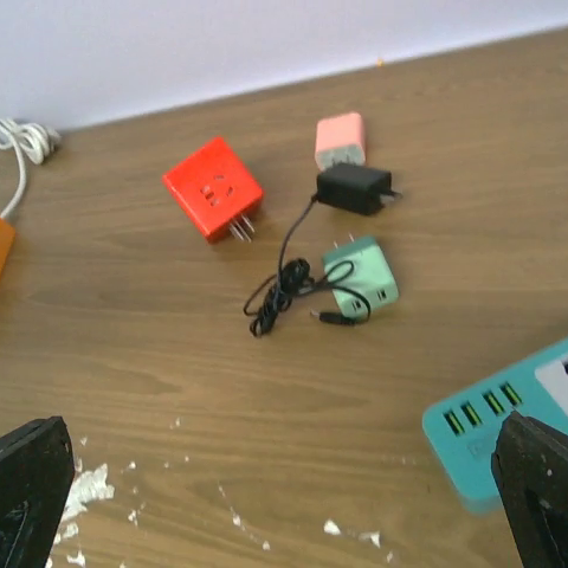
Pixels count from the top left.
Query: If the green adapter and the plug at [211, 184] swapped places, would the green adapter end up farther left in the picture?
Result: Yes.
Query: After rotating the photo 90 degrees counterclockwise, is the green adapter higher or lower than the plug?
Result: Higher.
